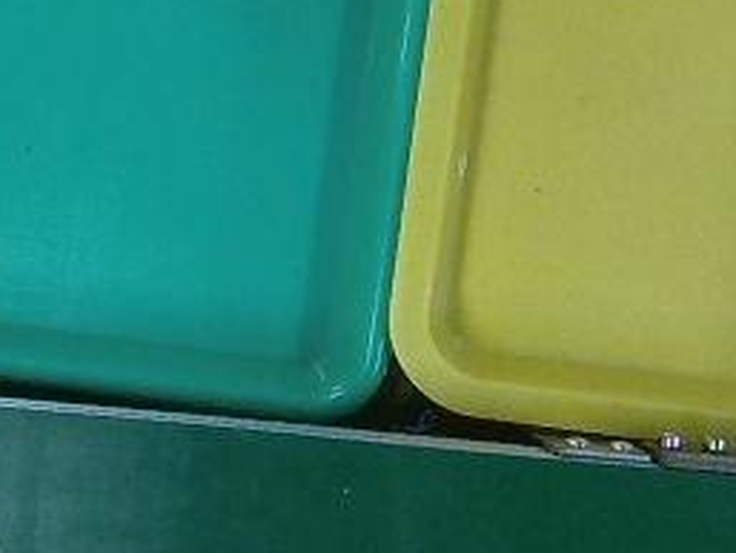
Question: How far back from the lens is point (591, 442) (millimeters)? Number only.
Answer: 484

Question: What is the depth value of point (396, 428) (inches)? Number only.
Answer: 20.8

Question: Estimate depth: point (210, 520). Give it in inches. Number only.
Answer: 17.8

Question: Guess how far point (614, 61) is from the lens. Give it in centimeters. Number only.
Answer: 53.5

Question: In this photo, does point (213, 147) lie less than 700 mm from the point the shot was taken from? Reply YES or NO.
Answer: YES

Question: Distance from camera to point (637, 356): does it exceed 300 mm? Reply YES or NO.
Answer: YES

